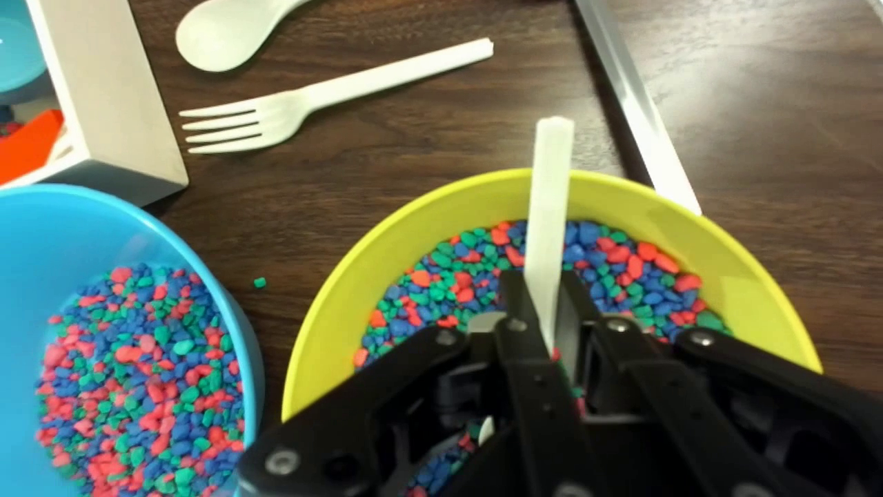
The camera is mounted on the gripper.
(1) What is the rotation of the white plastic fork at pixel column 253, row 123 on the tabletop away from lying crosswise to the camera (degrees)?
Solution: Approx. 11°.
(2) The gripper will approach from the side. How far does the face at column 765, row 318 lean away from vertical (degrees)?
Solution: Approx. 22°.
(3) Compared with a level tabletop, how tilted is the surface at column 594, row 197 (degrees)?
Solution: Approx. 67°.
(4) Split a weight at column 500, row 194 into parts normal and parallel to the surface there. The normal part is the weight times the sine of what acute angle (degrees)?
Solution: Approx. 23°.
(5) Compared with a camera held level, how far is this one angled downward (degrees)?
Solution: Approx. 81°.
